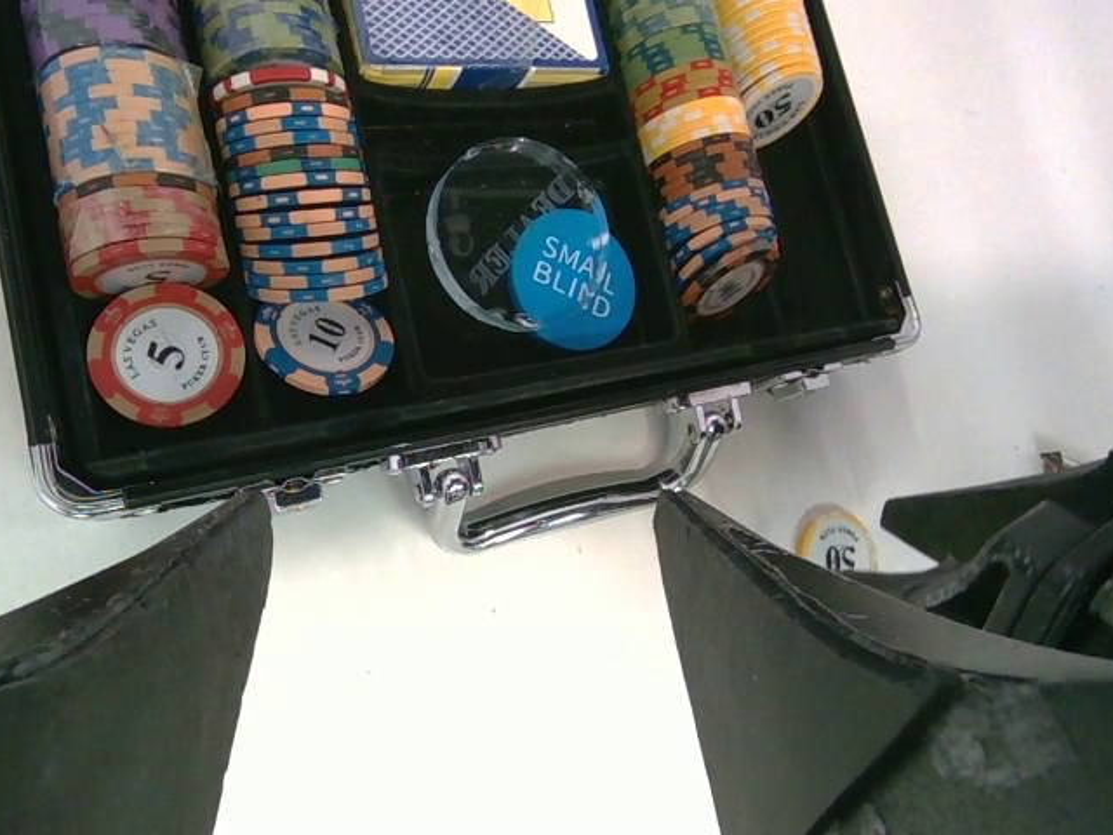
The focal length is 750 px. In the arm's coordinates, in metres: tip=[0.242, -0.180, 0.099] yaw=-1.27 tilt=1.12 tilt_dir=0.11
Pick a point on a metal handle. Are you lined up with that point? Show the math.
Metal handle: pixel (573, 503)
Going straight down, the gripper lands at: (359, 532)
Gap right in the image ~ 0.070 m
Gap up in the image ~ 0.011 m
Image right, in the arm's axes = (cos(yaw), sin(yaw)) = (cos(-1.27), sin(-1.27)) = (0.296, -0.955)
Image up, in the arm's axes = (-sin(yaw), cos(yaw)) = (0.955, 0.296)
Move = gap right * image right + gap up * image up = 0.070 * (0.296, -0.955) + 0.011 * (0.955, 0.296) = (0.031, -0.064) m
New position = tip + move = (0.242, -0.180) + (0.031, -0.064) = (0.273, -0.244) m
Length of the move = sqrt(0.031**2 + (-0.064)**2) = 0.071 m
Lined up (within 0.02 m)? 0.071 >= 0.02, so no
